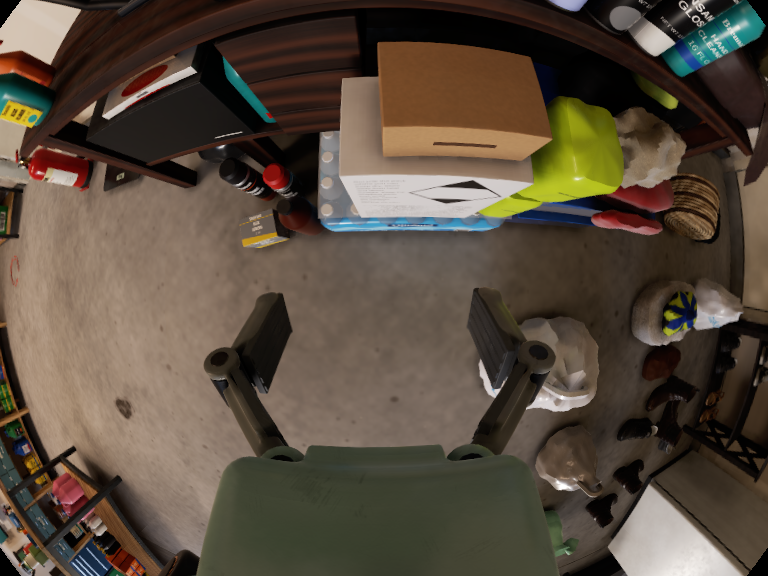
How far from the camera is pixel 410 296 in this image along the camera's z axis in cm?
83.1

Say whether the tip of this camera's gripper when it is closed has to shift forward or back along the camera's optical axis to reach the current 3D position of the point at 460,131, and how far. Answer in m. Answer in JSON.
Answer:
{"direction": "forward", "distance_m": 0.085}

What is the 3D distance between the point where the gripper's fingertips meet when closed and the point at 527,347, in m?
0.071

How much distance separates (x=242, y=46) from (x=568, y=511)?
82.46 inches

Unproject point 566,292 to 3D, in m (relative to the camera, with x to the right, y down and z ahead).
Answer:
(0.635, 0.016, 0.830)

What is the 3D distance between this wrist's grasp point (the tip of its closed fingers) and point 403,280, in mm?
693

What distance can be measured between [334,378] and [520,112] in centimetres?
84.6

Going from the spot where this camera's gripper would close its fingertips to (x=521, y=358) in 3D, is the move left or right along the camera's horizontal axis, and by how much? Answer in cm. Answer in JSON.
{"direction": "right", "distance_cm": 5.2}

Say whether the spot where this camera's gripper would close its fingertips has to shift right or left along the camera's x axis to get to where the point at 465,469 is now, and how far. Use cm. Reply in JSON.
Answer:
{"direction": "right", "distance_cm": 1.9}

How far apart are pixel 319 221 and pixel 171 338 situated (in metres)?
0.756

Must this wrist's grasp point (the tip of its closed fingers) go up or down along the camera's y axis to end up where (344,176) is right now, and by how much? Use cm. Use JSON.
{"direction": "up", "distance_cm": 13.6}

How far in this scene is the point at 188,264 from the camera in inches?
32.25

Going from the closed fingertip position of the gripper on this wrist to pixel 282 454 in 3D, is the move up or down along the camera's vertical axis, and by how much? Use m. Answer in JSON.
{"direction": "down", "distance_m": 0.032}

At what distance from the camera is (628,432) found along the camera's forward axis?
0.844 meters

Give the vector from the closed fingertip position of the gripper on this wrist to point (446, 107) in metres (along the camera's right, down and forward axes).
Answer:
(0.059, -0.176, 0.077)

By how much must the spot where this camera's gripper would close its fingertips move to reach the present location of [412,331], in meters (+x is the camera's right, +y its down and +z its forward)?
(0.090, 0.121, 0.705)

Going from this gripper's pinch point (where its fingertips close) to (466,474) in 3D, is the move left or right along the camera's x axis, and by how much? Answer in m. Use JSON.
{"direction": "right", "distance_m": 0.019}

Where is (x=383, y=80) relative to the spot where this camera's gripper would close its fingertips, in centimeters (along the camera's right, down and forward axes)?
(0.2, -20.4, 7.4)

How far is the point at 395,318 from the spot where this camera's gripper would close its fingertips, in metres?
0.707

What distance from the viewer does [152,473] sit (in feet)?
3.062
